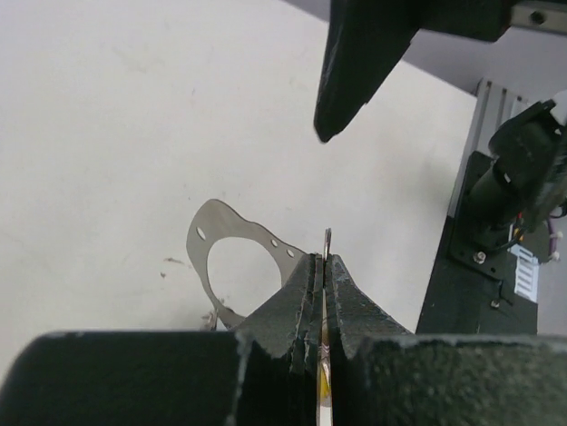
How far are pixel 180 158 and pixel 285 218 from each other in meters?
0.13

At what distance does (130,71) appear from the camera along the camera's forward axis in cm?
50.5

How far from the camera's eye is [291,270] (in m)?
0.39

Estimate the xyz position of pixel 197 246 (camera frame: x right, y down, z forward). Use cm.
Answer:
(-8.0, 3.2, 38.5)

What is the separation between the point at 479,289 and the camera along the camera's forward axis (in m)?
0.41

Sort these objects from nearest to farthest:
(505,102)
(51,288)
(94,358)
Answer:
(94,358)
(51,288)
(505,102)

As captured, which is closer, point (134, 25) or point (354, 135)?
point (354, 135)

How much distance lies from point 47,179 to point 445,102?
536 millimetres

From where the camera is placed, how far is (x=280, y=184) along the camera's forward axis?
1.458 ft

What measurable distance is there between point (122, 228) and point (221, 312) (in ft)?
0.41

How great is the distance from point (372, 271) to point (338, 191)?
0.343 feet

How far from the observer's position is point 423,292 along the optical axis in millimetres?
396

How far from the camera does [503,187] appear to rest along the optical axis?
409 mm

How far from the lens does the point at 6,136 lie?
0.42 m

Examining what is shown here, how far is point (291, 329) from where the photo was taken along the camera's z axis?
78mm

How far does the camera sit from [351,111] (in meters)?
0.17

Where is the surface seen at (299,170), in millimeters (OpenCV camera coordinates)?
(20, -50, 462)

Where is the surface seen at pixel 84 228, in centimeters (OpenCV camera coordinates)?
(-17.8, 1.4, 37.6)

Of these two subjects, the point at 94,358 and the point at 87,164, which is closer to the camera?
the point at 94,358

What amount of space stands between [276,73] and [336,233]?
0.27m

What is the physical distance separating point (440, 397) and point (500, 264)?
46.9cm

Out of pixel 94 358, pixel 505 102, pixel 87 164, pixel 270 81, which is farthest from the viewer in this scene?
pixel 505 102
